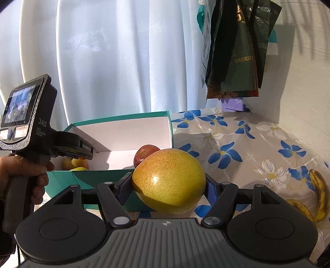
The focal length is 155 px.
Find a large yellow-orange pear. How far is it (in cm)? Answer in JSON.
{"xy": [169, 179], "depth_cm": 10.1}
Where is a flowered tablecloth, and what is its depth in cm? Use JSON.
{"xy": [237, 140], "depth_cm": 39.2}
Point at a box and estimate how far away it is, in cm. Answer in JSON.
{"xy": [122, 122], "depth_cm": 38.2}
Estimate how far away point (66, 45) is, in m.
0.359
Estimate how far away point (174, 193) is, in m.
0.098
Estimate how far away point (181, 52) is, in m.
0.495
